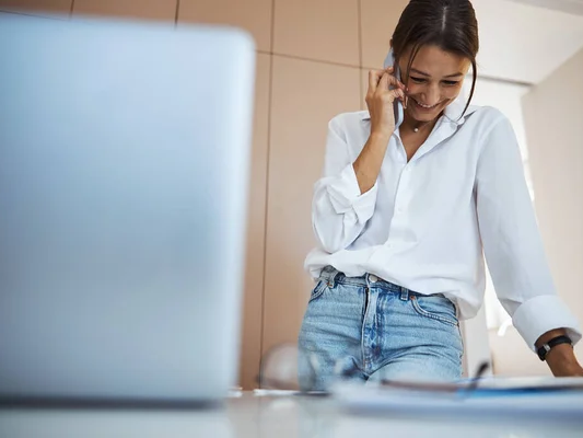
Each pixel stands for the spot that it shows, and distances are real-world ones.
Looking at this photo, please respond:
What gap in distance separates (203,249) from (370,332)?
1.74 ft

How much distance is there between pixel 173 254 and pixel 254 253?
1.30 metres

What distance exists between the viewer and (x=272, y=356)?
1.45 meters

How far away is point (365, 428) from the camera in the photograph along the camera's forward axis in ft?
0.75

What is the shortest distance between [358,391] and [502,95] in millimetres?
2460

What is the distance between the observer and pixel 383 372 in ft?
2.39

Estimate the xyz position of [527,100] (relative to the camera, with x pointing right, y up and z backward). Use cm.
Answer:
(124, 62, -248)

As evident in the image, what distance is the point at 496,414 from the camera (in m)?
0.25

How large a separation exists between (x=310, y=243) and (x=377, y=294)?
0.85m

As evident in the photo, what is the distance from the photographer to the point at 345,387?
0.96ft

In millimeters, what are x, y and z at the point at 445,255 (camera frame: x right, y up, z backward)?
(272, -65, -835)

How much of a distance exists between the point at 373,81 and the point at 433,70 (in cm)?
12

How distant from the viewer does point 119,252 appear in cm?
27

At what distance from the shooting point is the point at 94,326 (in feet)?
0.86

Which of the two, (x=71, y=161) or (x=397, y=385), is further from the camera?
(x=397, y=385)

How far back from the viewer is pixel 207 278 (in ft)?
0.88

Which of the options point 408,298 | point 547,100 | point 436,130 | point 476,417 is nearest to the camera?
point 476,417

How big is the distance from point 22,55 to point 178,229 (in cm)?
13

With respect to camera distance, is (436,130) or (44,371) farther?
(436,130)

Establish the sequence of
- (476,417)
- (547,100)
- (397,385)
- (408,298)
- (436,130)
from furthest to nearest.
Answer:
(547,100) > (436,130) > (408,298) > (397,385) > (476,417)

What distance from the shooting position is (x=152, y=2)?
66.5 inches

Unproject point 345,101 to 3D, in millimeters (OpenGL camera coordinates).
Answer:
(201, 441, -1782)

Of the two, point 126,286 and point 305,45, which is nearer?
point 126,286
